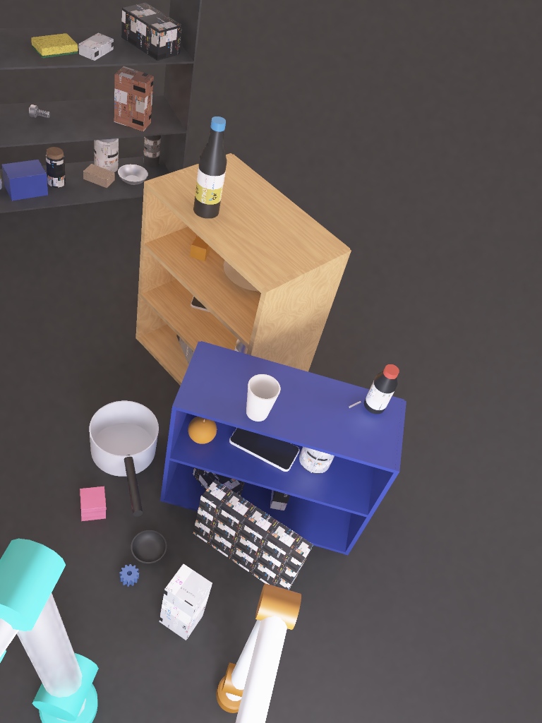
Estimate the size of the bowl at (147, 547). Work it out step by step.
True size ≈ 7.8 cm
Edges: (136, 559), (160, 534)
Size in the image = √((160 - 136)² + (559 - 534)²) = 35 px
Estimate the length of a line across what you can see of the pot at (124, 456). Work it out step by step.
True size ≈ 15.0 cm
Edges: (91, 452), (151, 461)
Size in the image = √((151 - 91)² + (461 - 452)²) = 61 px
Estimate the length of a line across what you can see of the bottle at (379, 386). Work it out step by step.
True size ≈ 4.7 cm
Edges: (372, 383), (392, 393)
Size in the image = √((392 - 372)² + (393 - 383)²) = 22 px
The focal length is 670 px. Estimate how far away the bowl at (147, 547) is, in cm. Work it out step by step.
Distance from the camera = focal length × true size / size in the image = 670 × 7.8 / 35 = 149.3 cm
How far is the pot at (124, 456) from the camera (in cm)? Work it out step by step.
Distance from the camera = focal length × true size / size in the image = 670 × 15.0 / 61 = 164.8 cm
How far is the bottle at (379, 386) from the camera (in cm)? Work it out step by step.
Distance from the camera = focal length × true size / size in the image = 670 × 4.7 / 22 = 143.1 cm
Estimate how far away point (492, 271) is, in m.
2.557
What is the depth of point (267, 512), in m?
1.699
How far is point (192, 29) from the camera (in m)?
2.100
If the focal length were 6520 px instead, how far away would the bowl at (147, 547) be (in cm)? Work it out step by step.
Distance from the camera = focal length × true size / size in the image = 6520 × 7.8 / 35 = 1453.0 cm
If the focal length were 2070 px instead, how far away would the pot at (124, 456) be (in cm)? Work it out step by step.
Distance from the camera = focal length × true size / size in the image = 2070 × 15.0 / 61 = 509.0 cm
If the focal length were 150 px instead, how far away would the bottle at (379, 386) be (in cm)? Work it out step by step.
Distance from the camera = focal length × true size / size in the image = 150 × 4.7 / 22 = 32.0 cm
